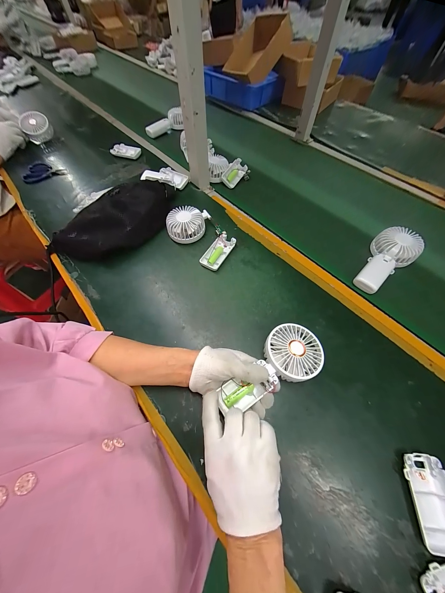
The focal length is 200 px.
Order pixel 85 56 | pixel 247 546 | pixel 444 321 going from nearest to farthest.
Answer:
pixel 247 546
pixel 444 321
pixel 85 56

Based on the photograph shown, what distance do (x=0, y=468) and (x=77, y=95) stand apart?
4.096 ft

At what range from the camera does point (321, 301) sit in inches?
16.14

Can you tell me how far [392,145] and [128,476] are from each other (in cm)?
127.5

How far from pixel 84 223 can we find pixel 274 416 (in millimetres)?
518

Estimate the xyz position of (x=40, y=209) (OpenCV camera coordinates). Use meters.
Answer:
(-0.485, -0.233, 0.543)

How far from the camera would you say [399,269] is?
43.9 cm

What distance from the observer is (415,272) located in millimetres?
437

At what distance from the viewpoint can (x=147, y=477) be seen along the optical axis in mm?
217

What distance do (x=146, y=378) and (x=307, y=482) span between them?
269 millimetres

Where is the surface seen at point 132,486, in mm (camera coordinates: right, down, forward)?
(-88, 186, 199)

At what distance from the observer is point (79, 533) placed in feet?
0.513

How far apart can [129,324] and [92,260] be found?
189 millimetres

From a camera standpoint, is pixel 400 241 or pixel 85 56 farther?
pixel 85 56

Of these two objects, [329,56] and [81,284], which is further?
[329,56]

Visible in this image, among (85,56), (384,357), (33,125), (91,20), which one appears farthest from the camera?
(91,20)

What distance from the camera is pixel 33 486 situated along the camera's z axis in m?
0.158

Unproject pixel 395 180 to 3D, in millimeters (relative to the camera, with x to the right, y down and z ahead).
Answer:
(511, -342, 601)

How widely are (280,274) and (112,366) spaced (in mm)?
353

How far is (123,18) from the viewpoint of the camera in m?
1.269

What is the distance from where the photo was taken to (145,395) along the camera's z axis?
33.3 centimetres

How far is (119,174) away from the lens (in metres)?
0.593

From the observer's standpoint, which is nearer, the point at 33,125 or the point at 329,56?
the point at 329,56
